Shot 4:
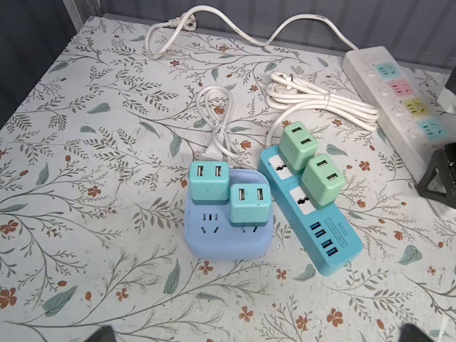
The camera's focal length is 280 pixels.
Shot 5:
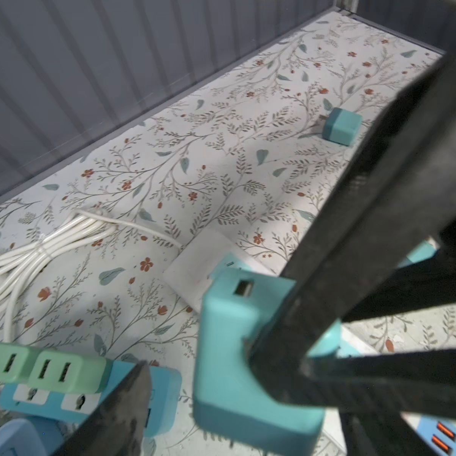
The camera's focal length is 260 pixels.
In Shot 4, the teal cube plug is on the right.
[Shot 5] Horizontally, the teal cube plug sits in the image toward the right.
